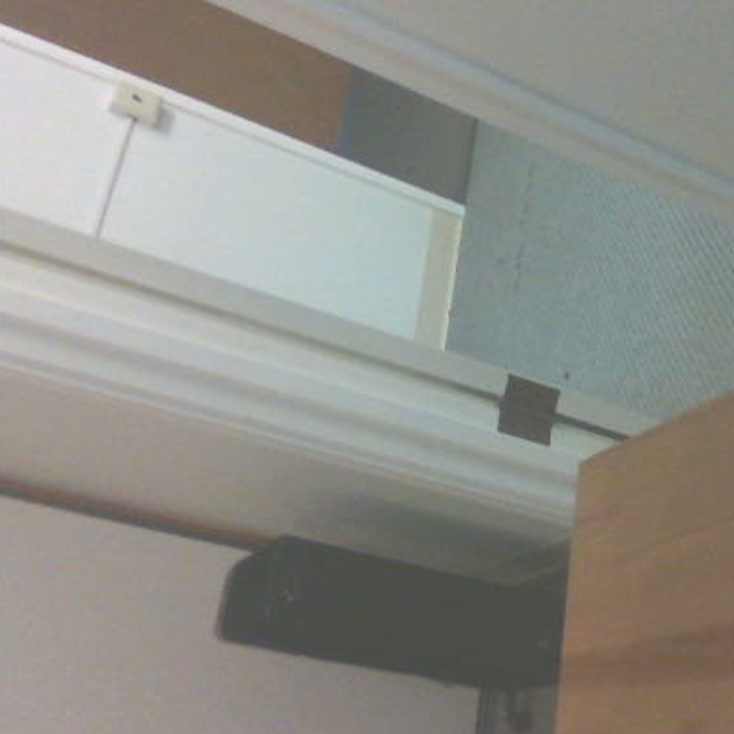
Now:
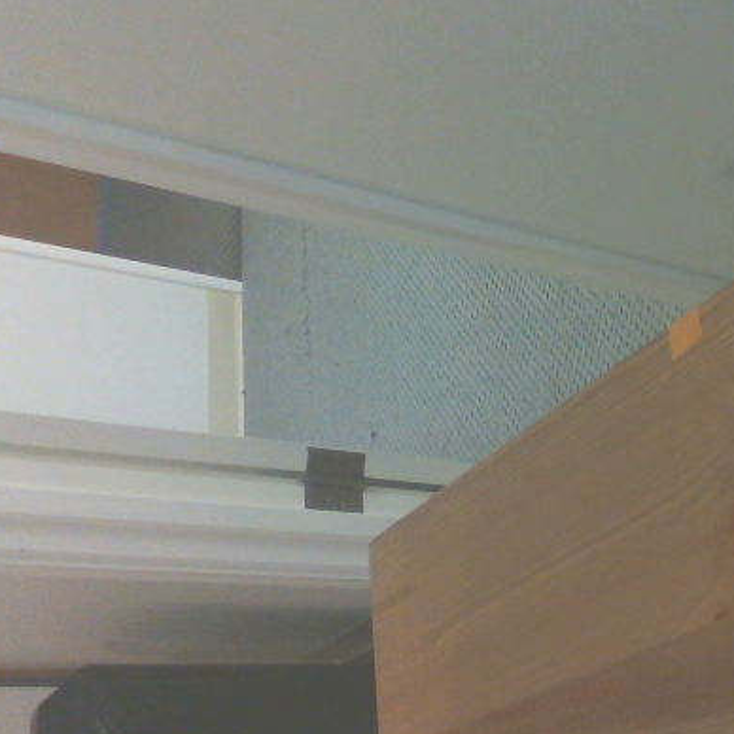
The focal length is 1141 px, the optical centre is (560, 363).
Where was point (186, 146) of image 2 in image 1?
[473, 76]
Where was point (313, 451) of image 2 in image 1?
[513, 378]
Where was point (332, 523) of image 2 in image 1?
[519, 450]
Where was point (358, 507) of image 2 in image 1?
[545, 440]
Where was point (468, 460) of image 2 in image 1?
[654, 414]
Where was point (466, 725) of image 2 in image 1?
[647, 640]
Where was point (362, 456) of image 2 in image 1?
[557, 392]
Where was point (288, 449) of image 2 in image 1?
[491, 372]
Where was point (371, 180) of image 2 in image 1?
[631, 130]
